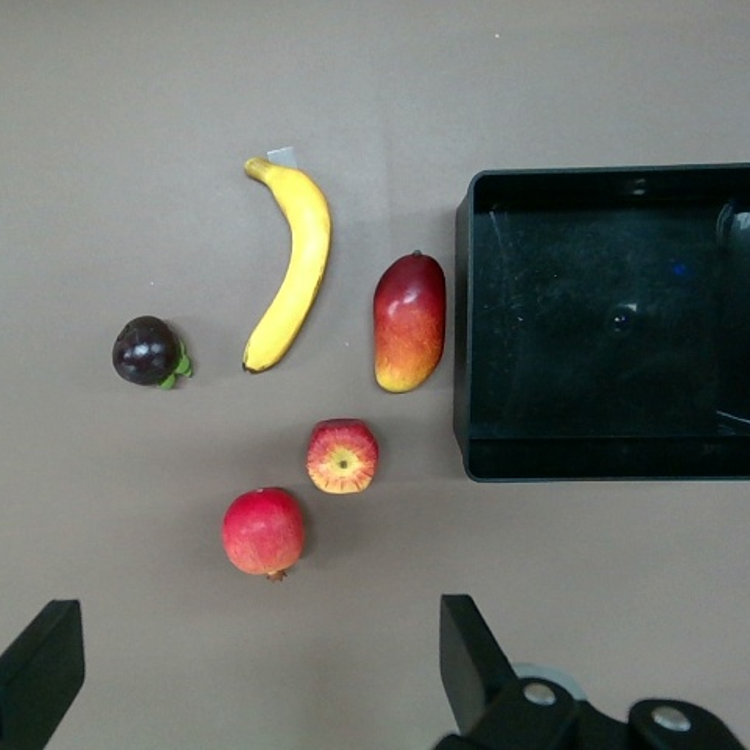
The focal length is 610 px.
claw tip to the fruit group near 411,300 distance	379 mm
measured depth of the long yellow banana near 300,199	523 mm
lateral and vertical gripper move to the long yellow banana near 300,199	right: 7 mm, up: 188 mm
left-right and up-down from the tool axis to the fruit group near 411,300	right: 100 mm, up: 99 mm
